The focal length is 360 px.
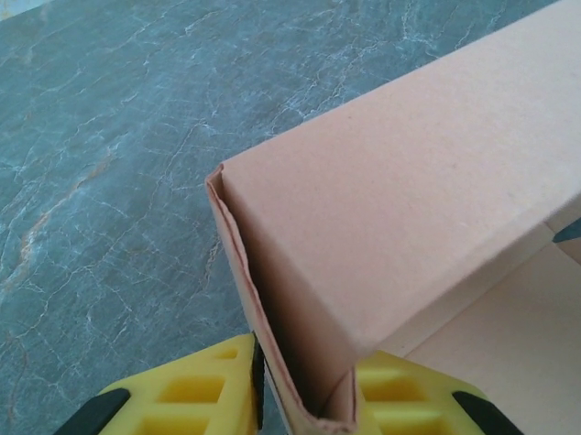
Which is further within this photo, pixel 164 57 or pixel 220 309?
pixel 164 57

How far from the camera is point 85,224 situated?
0.204m

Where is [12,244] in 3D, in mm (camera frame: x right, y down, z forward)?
(-157, 16, 200)

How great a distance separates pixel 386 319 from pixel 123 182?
0.200m

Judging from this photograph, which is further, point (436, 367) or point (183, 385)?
point (436, 367)

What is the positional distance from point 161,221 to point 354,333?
0.163 m

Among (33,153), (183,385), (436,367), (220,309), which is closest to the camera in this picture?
(183,385)

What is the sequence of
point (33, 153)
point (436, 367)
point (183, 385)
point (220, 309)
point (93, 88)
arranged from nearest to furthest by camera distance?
point (183, 385) < point (436, 367) < point (220, 309) < point (33, 153) < point (93, 88)

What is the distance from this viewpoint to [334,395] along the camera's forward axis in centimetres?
6.8

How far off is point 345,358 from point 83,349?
150mm

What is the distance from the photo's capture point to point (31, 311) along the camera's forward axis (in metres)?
0.177

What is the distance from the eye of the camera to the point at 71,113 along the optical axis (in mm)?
259

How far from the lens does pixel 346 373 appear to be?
67 mm

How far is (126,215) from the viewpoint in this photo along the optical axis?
0.674ft

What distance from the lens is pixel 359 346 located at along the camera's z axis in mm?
63

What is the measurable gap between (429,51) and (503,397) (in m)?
0.233

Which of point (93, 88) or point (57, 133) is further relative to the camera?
point (93, 88)

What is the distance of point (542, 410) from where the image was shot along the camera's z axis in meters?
0.139

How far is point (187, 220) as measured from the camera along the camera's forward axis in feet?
0.659

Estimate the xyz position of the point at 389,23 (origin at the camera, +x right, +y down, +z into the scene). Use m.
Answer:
(0.080, -0.158, 0.292)

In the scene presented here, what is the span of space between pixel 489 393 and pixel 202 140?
0.668 ft

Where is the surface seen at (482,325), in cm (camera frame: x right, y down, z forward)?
(8.4, 4.8, 15.8)

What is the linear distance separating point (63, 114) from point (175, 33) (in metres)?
0.117
